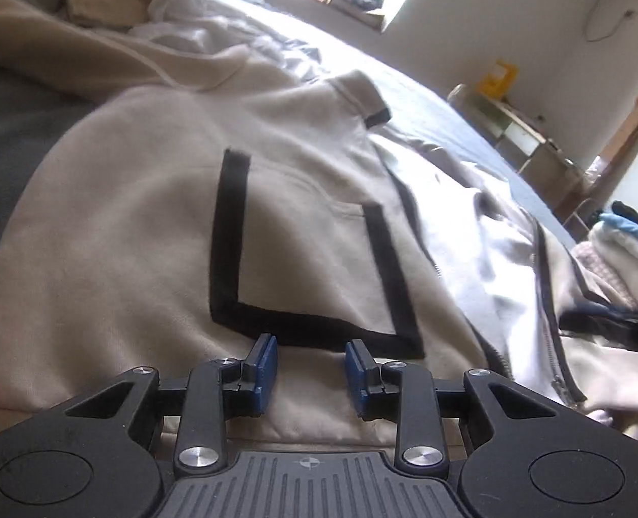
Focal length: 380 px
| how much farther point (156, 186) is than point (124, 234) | 2.6 centimetres |
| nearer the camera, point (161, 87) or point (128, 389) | point (128, 389) |
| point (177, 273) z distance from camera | 14.7 centimetres |
